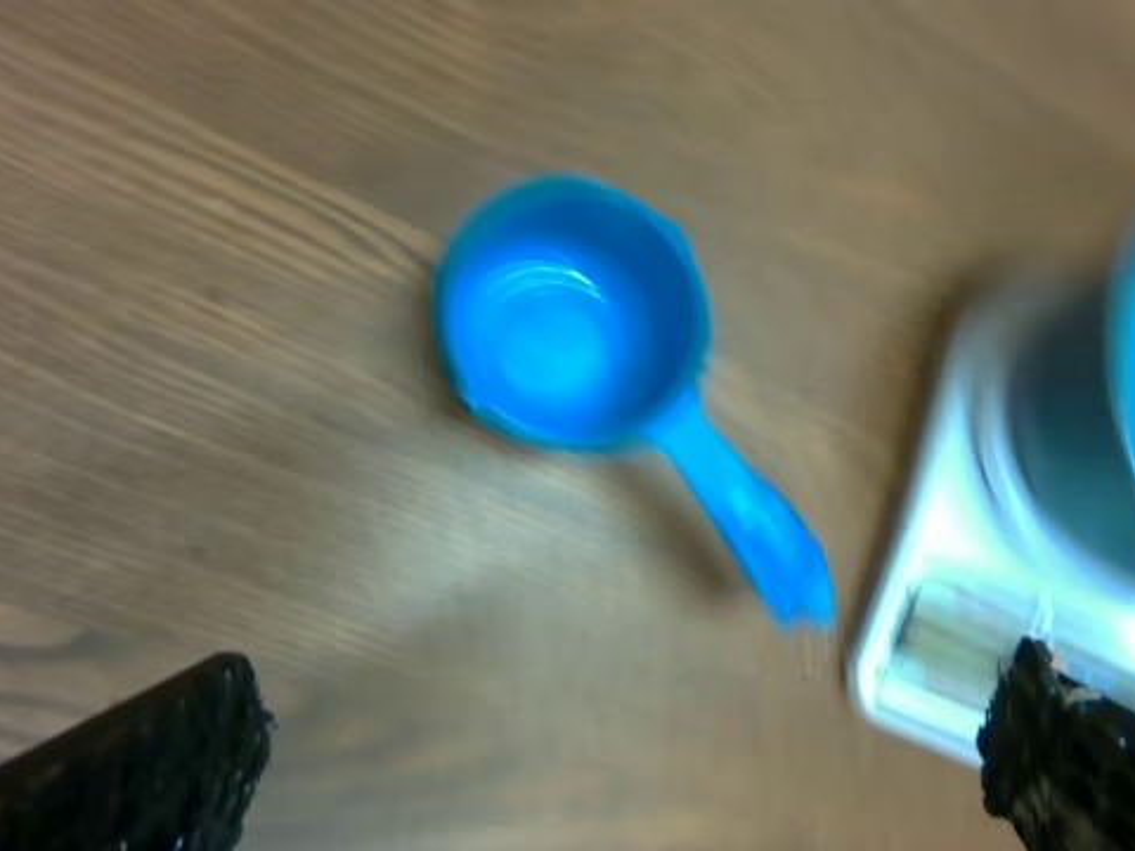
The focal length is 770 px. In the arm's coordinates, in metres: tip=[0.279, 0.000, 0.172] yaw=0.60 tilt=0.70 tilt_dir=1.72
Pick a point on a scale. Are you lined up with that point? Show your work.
Scale: pixel (1025, 556)
Spot straight below the gripper: (453, 604)
Gap right in the image ~ 0.228 m
Gap up in the image ~ 0.017 m
Image right, in the arm's axes = (cos(yaw), sin(yaw)) = (cos(0.60), sin(0.60)) = (0.825, 0.565)
Image up, in the arm's axes = (-sin(yaw), cos(yaw)) = (-0.565, 0.825)
Move = gap right * image right + gap up * image up = 0.228 * (0.825, 0.565) + 0.017 * (-0.565, 0.825) = (0.178, 0.143) m
New position = tip + move = (0.279, 0.000) + (0.178, 0.143) = (0.457, 0.143) m
Distance to move = sqrt(0.178**2 + 0.143**2) = 0.228 m
Lined up (within 0.02 m)? 0.228 >= 0.02, so no
